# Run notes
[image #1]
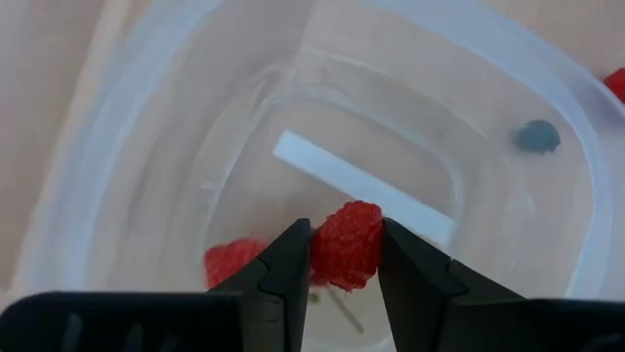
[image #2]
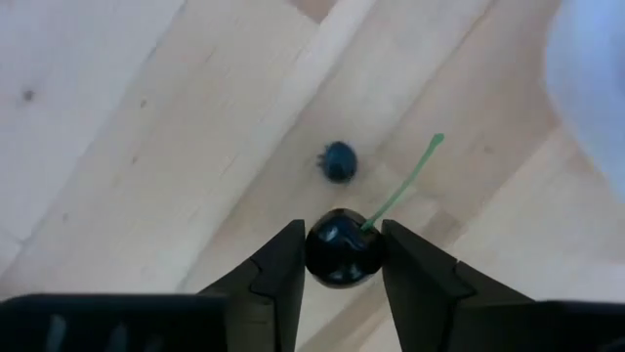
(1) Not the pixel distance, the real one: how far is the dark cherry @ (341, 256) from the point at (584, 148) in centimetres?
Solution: 10.0 cm
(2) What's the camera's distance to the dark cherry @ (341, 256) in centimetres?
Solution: 9.8 cm
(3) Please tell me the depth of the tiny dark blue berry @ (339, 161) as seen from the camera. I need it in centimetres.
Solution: 11.7 cm
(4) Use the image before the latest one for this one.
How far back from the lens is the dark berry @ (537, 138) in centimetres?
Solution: 13.8 cm
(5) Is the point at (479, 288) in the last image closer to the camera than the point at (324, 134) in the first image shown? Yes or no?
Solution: yes
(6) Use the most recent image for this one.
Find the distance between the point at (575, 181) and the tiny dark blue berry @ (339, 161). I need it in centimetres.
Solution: 8.9 cm
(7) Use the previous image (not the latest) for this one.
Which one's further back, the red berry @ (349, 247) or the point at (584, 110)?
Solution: the point at (584, 110)
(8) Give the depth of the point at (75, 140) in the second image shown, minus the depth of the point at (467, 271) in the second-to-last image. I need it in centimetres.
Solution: 5.9 cm
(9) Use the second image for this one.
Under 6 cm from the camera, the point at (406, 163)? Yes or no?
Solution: no
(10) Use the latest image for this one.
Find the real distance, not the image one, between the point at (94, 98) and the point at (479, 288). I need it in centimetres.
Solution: 14.8 cm
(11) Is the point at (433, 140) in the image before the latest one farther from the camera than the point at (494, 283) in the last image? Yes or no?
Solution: yes
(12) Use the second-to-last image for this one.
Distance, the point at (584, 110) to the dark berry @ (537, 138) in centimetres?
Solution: 2.3 cm
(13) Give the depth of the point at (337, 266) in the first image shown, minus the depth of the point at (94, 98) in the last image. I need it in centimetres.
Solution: -3.4 cm
